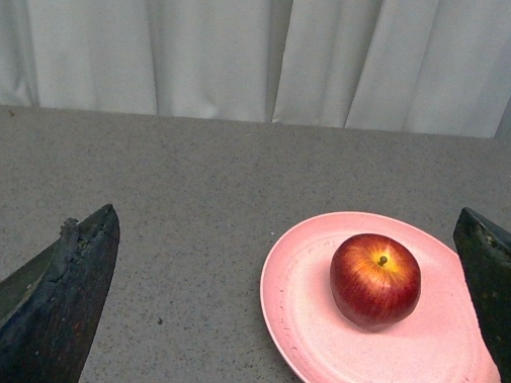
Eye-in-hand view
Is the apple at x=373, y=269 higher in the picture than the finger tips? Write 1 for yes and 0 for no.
0
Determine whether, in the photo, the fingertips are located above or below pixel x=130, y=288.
above
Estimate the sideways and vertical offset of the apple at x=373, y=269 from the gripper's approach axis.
10.0 centimeters to the right, 19.9 centimeters down
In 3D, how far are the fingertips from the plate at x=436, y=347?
34.5 centimeters
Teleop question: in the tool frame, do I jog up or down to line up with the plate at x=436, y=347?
down
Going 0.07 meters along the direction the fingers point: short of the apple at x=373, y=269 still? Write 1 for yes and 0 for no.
1
